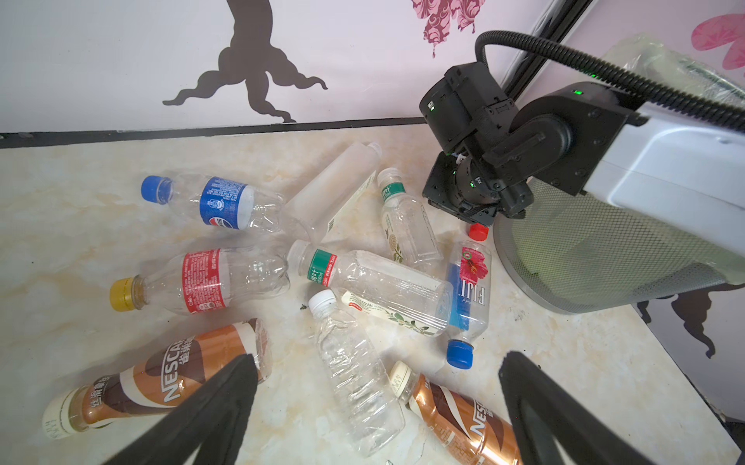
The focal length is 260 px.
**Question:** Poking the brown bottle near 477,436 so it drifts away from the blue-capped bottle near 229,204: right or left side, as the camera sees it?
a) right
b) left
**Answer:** b

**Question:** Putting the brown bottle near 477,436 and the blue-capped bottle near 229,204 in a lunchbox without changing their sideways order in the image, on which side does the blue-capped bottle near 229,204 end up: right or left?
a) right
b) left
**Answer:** b

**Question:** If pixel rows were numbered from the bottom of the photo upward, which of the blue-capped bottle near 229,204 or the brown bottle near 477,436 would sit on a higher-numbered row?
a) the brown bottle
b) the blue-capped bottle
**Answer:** b

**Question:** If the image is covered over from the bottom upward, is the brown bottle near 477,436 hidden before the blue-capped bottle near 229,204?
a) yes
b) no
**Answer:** a

